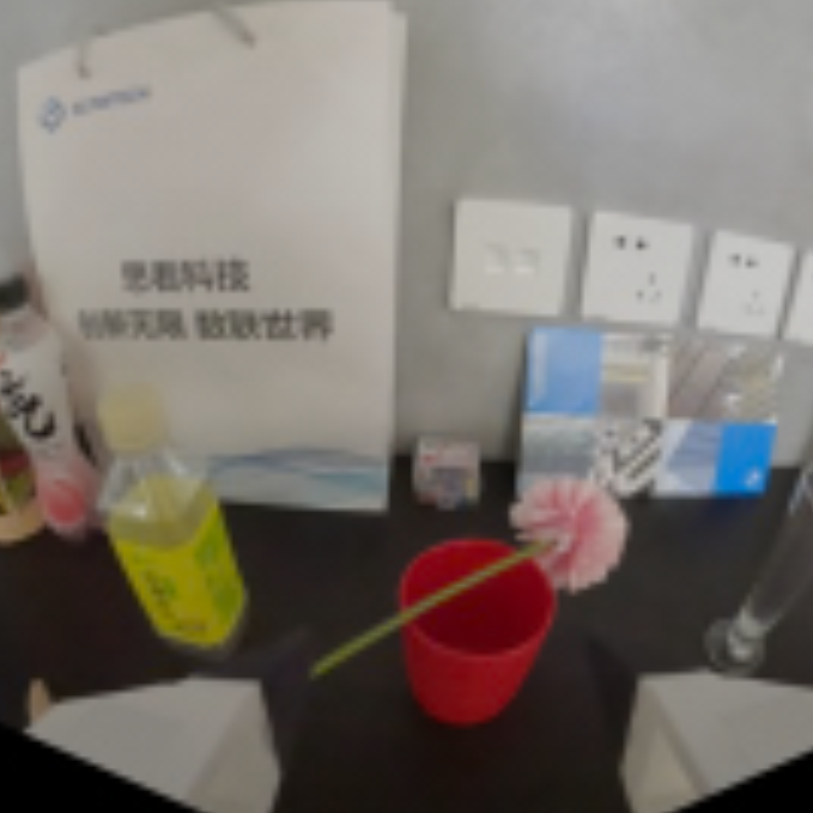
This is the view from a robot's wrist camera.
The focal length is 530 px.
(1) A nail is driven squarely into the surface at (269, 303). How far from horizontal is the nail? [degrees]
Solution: ~4°
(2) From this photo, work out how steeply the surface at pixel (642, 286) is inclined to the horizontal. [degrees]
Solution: ~88°
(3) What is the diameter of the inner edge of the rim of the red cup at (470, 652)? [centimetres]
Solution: ~6.9 cm
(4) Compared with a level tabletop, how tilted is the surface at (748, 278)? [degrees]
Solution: ~88°
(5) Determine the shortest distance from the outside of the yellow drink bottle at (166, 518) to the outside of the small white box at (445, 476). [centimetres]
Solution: ~16.3 cm
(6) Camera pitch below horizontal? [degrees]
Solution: ~31°
